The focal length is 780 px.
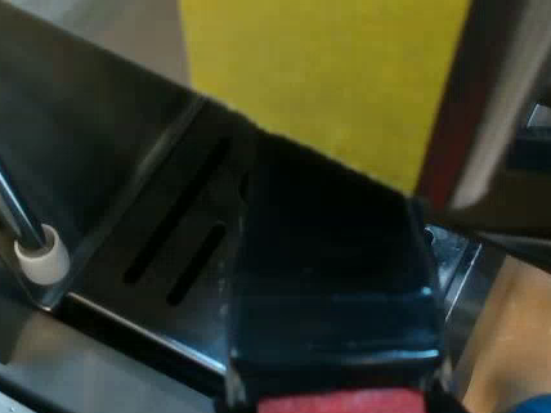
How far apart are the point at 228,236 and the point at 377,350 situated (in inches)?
7.22

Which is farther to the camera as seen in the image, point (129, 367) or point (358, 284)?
point (129, 367)

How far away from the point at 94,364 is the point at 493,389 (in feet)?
0.507

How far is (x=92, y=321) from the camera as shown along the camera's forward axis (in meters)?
0.250

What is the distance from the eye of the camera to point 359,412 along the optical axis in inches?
3.39

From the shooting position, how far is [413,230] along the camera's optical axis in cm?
9.7

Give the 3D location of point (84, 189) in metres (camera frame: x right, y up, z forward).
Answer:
(-0.059, 0.005, 0.248)

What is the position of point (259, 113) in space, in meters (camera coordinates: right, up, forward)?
(-0.001, 0.008, 0.069)

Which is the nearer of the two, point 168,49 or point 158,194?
point 168,49

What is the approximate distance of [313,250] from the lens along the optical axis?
0.315ft

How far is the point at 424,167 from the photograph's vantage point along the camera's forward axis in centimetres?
6.4

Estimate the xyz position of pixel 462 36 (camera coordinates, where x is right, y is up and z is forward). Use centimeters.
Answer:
(1.2, 1.1, 5.1)

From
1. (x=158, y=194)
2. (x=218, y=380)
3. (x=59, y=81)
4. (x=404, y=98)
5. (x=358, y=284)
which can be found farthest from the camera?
(x=158, y=194)

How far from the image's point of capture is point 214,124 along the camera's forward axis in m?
0.293

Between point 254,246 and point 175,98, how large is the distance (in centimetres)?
19.4

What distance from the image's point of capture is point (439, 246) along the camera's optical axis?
26.8 centimetres

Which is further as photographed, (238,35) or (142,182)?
(142,182)

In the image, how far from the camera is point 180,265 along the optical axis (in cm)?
26.1

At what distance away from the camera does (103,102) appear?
237 mm

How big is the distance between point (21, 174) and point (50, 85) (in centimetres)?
2.5

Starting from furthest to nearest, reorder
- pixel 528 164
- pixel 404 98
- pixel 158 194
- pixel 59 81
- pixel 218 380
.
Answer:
pixel 158 194 > pixel 218 380 > pixel 59 81 > pixel 528 164 > pixel 404 98

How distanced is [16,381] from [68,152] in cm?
7.4
